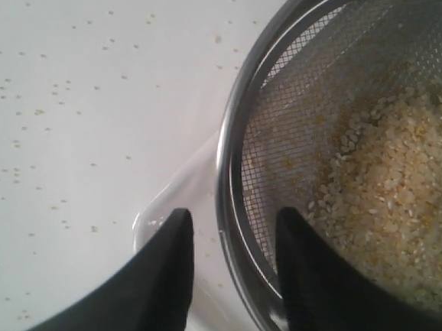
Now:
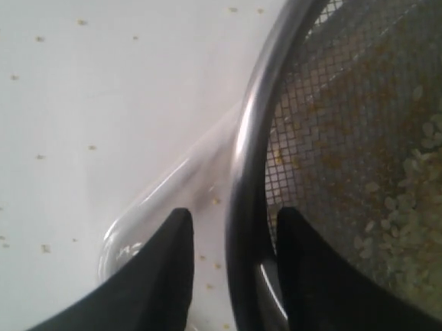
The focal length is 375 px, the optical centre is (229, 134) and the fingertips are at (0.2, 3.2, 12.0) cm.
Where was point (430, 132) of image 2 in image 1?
[345, 142]
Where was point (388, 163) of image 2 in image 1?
[323, 162]
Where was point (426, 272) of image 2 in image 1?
[351, 236]
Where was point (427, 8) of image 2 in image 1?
[341, 63]
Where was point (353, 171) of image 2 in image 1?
[301, 169]
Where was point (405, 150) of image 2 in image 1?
[332, 154]
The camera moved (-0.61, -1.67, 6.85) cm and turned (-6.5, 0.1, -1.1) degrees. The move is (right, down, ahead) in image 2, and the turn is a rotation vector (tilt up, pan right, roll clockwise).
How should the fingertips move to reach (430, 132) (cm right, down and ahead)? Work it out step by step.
Match in image 1: (345, 142)
Lens distortion: small
Without the rotation = (345, 142) rotated by (6.5, -0.1, 1.1) degrees = (345, 102)
Disparity in x = 345 - 430 = -85 px
Pixels from centre = 345 - 229 = 116 px
Depth = (focal length * move right - pixels from centre * move ahead) / disparity = (375 * (-0.61) - 116 * 6.85) / (-85) = (-228.75 - 794.6) / (-85) = -1023.35 / (-85) = 12.0 cm
Right of the camera = (x - centre x) * depth / focal length = (430 - 229) * 12.0 / 375 = 6.4 cm
Down from the camera = (y - centre y) * depth / focal length = (132 - 134) * 12.0 / 375 = -0.1 cm
Offset = (right, down, depth) - fingertips = (6.4, -0.1, 12.0) - (0.2, 3.2, 12.0) = (6.2, -3.3, 0.0) cm
Between the fingers? no
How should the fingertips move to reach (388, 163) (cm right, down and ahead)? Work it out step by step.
Match in image 1: (323, 162)
Lens distortion: small
Without the rotation = (323, 162) rotated by (6.5, -0.1, 1.1) degrees = (322, 121)
Disparity in x = 322 - 388 = -66 px
Pixels from centre = 322 - 229 = 93 px
Depth = (focal length * move right - pixels from centre * move ahead) / disparity = (375 * (-0.61) - 93 * 6.85) / (-66) = (-228.75 - 637.05) / (-66) = -865.8 / (-66) = 13.1 cm
Right of the camera = (x - centre x) * depth / focal length = (388 - 229) * 13.1 / 375 = 5.6 cm
Down from the camera = (y - centre y) * depth / focal length = (163 - 134) * 13.1 / 375 = 1.0 cm
Offset = (right, down, depth) - fingertips = (5.6, 1.0, 13.1) - (0.2, 3.2, 12.0) = (5.4, -2.2, 1.1) cm
Between the fingers? no
